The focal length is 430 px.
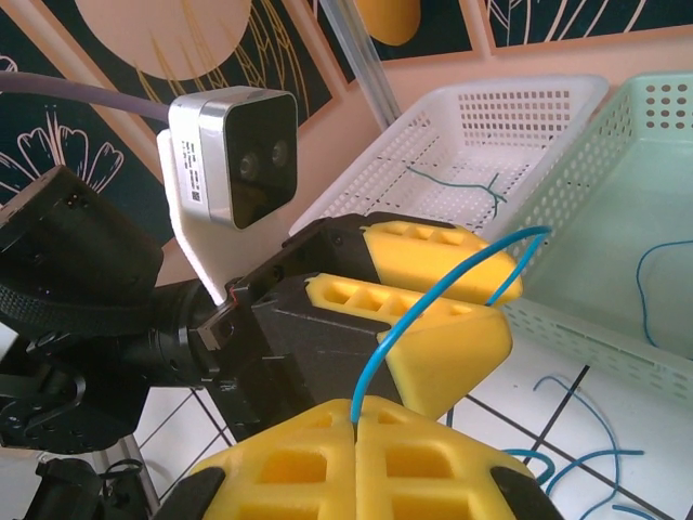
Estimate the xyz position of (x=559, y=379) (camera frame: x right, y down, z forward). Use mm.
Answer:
(188, 102, 375)

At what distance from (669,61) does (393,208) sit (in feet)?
1.203

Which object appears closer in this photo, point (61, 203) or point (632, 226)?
point (61, 203)

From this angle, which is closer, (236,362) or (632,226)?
(236,362)

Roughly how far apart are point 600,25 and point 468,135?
20.8cm

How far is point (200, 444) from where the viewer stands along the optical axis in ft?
1.706

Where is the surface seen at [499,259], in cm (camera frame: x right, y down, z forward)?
(5.5, -0.2, 15.2)

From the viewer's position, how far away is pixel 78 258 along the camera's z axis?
0.546ft

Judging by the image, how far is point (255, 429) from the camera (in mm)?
151

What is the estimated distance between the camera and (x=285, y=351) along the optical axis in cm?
13.9

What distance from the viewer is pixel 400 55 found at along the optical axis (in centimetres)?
76.9

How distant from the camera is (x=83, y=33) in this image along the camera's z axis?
22.26 inches

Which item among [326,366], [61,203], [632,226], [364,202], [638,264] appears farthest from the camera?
[364,202]

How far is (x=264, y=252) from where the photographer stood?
6.99 inches

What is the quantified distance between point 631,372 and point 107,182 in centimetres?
67.8

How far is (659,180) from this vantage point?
1.520 ft

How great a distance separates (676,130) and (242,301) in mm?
552
